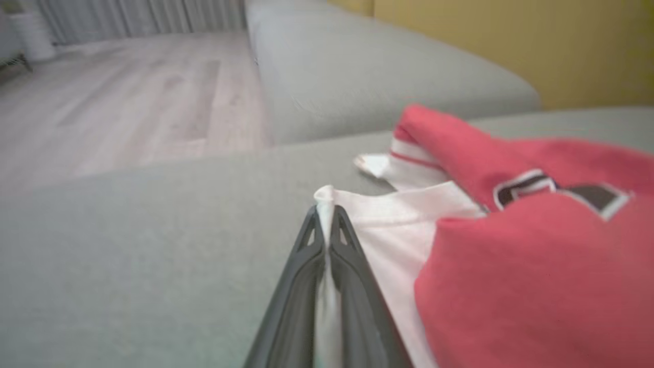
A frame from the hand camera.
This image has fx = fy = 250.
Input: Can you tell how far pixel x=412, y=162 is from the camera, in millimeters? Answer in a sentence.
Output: The camera sees pixel x=412, y=162 at a depth of 184 millimeters.
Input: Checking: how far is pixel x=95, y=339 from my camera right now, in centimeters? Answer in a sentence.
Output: In this image, the depth of pixel x=95, y=339 is roughly 12.1 centimeters.
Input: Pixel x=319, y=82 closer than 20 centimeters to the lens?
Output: no
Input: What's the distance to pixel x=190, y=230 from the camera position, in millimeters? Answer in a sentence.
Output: The depth of pixel x=190, y=230 is 175 millimeters.
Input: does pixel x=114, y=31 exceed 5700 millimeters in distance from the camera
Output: no
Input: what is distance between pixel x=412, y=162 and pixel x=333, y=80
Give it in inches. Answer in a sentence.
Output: The vector from pixel x=412, y=162 to pixel x=333, y=80 has a length of 13.9 inches.
